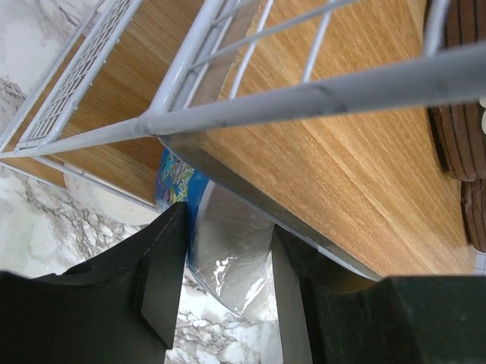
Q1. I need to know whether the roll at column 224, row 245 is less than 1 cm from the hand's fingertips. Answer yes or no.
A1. no

